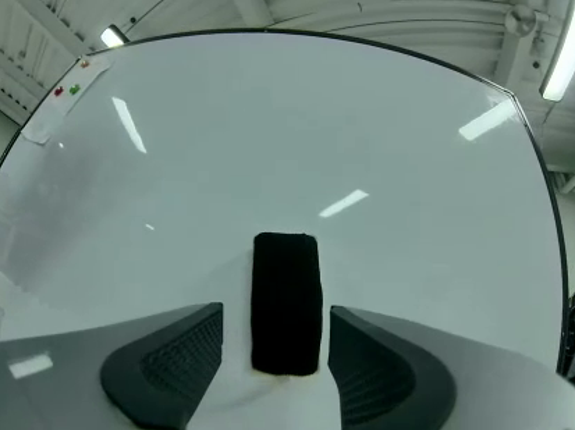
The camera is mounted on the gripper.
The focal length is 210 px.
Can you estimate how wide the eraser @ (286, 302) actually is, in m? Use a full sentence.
To grasp the eraser @ (286, 302), the gripper must open about 0.056 m.

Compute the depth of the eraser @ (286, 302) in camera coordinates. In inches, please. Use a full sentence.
The eraser @ (286, 302) has a depth from the camera of 6.2 in.

